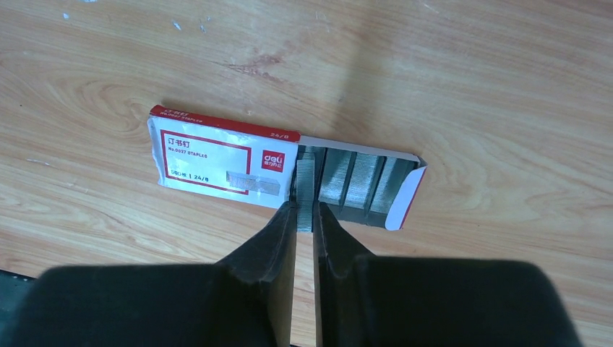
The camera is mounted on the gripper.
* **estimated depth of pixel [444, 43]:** 5 inches.
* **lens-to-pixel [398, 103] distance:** 5 inches.
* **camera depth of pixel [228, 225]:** 7 inches.
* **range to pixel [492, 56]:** 5 inches.
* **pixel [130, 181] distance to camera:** 7 inches.
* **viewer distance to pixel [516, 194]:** 6 inches.
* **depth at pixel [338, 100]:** 5 inches.
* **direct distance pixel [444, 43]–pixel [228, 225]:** 6 inches.
